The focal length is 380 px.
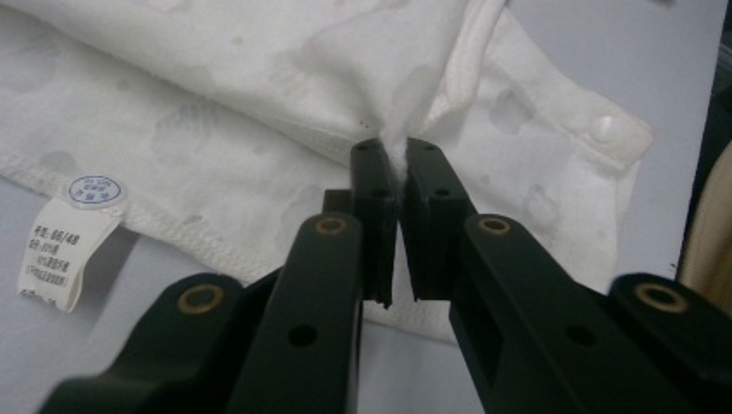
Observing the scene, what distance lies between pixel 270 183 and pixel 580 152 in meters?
0.11

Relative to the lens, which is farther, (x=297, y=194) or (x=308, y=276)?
(x=297, y=194)

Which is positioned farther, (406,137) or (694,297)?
(406,137)

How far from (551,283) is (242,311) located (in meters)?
0.05

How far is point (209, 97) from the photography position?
0.11m

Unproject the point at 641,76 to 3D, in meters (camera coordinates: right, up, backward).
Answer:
(0.113, 0.053, -0.152)

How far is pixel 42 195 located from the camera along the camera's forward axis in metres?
0.10

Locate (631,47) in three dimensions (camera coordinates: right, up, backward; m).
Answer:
(0.110, 0.066, -0.154)

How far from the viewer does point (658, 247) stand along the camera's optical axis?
136 millimetres

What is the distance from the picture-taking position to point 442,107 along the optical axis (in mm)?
114

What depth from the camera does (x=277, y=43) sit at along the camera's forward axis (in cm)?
11.0

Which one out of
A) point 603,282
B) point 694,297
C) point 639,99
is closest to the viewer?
point 694,297

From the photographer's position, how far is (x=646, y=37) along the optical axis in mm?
158

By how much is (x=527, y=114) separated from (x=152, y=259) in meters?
0.13

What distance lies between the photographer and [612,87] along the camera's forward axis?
0.15 meters

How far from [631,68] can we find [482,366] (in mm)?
147

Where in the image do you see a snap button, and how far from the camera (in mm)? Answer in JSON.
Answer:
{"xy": [603, 130], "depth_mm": 133}

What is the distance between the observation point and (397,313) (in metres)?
0.11

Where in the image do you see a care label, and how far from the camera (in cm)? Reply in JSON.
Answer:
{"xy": [66, 250], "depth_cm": 9.6}
